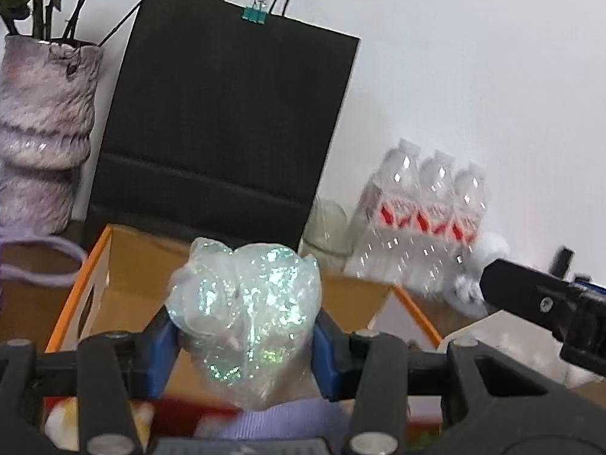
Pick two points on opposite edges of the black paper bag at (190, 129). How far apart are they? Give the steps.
Physical size ≈ 25.0 cm
Opposite edges: (111, 107), (323, 166)
Size in pixels = sqrt((323 - 111)^2 + (166 - 107)^2) = 220 px
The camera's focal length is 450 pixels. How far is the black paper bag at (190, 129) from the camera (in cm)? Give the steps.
Distance from the camera = focal length * physical size / size in pixels = 450 * 25.0 / 220 = 51.1 cm
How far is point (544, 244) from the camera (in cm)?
71.6
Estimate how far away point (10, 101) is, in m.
0.459
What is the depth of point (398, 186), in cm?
60.8
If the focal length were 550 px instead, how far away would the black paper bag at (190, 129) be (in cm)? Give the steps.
Distance from the camera = focal length * physical size / size in pixels = 550 * 25.0 / 220 = 62.5 cm
